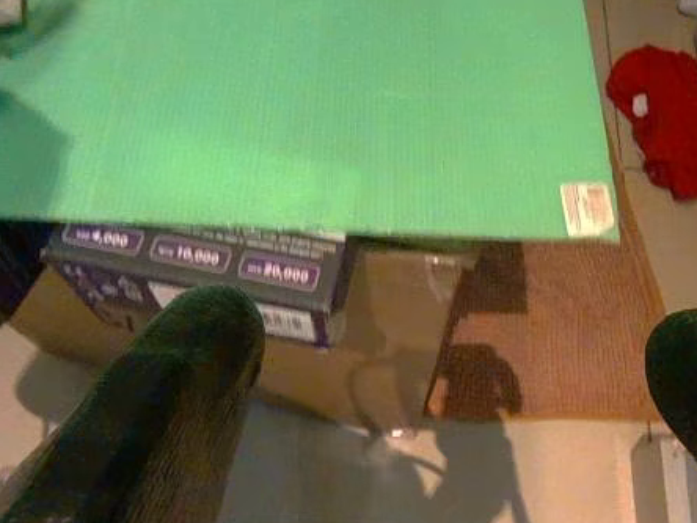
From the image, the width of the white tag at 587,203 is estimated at 2.3 centimeters.
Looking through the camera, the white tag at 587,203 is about 29.1 centimeters away.
